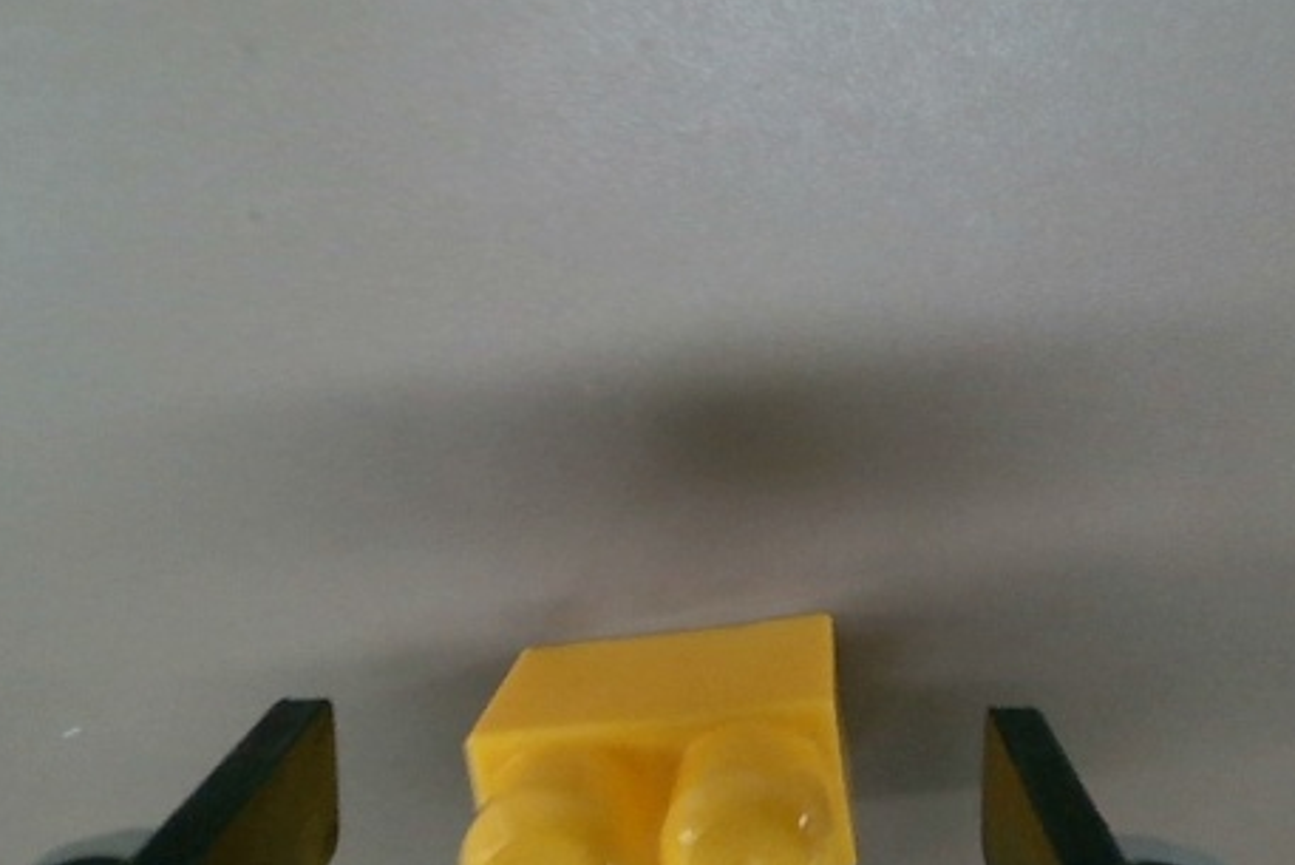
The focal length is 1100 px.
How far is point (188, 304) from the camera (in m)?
0.215
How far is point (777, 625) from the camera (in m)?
0.213
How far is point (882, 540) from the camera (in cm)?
21.2
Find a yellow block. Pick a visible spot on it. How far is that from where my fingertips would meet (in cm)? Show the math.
Where the fingertips would meet: at (665, 728), depth ≈ 16.4 cm
Yellow block: at (673, 761), depth ≈ 18.0 cm
Forward = object depth − fingertip depth = 18.0 − 16.4 = 1.6 cm
Right of the fingertips ≈ 0.0 cm
Down from the fingertips ≈ 1.1 cm
Total distance = √(forward² + right² + down²) = √(1.6² + 0.0² + 1.1²) = 1.9 cm
